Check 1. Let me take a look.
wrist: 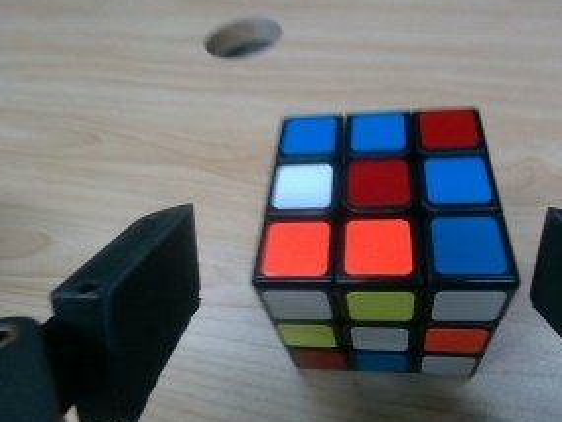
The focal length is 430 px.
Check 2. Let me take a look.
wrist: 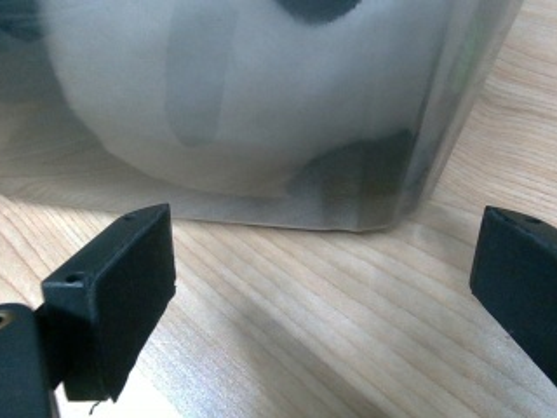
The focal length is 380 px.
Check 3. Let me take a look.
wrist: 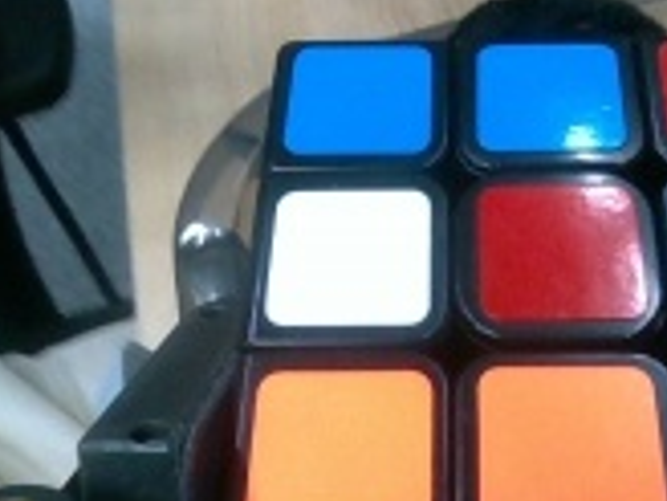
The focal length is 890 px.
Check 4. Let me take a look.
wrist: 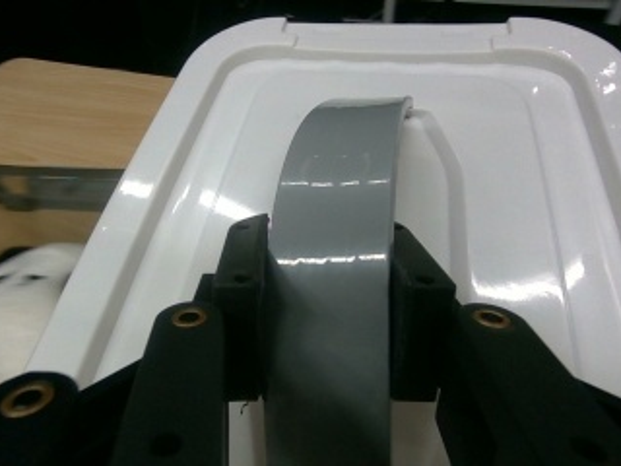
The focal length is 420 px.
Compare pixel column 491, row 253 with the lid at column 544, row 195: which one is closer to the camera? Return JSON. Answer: {"result": "pixel column 491, row 253"}
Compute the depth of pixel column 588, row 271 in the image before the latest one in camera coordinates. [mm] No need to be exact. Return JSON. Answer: {"result_mm": 80}
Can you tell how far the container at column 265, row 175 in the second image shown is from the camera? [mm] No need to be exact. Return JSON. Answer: {"result_mm": 93}
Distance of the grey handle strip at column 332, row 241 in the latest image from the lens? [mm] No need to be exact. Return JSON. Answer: {"result_mm": 93}
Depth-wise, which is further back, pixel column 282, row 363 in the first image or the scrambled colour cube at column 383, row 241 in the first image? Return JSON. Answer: {"result": "pixel column 282, row 363 in the first image"}
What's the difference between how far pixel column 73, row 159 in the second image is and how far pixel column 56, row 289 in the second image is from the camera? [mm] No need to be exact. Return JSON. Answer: {"result_mm": 44}
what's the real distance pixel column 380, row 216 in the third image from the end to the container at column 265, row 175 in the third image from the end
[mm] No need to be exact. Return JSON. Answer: {"result_mm": 44}
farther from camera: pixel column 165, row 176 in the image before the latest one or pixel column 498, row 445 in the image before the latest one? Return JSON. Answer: {"result": "pixel column 165, row 176 in the image before the latest one"}
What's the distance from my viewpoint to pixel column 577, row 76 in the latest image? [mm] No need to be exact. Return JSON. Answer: {"result_mm": 201}
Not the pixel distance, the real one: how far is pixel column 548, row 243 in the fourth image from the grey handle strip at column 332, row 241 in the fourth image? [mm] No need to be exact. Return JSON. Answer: {"result_mm": 96}
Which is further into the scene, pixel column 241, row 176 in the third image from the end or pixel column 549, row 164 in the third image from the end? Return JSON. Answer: {"result": "pixel column 549, row 164 in the third image from the end"}
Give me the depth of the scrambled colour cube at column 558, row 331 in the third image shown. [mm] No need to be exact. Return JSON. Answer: {"result_mm": 77}
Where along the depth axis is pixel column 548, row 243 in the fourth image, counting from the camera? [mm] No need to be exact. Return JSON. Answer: {"result_mm": 152}
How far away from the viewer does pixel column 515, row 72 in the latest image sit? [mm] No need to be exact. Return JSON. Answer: {"result_mm": 212}
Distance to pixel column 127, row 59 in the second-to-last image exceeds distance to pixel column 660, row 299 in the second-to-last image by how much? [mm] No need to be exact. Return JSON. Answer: {"result_mm": 301}
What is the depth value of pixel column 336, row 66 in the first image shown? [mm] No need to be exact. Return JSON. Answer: {"result_mm": 236}
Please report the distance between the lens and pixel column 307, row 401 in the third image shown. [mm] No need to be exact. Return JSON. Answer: {"result_mm": 77}
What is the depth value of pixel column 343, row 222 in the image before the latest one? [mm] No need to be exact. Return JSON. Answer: {"result_mm": 87}
